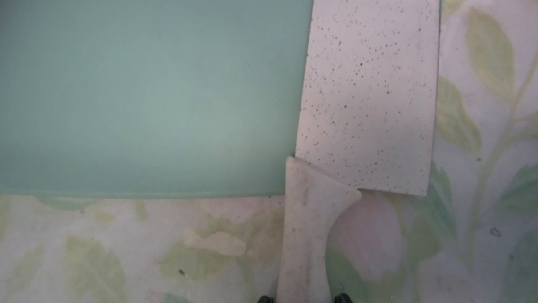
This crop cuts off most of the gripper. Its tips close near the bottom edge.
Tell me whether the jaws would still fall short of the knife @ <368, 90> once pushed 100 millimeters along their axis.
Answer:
no
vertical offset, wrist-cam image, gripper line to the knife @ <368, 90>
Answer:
up 79 millimeters
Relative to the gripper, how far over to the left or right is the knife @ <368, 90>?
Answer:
right 37 millimeters
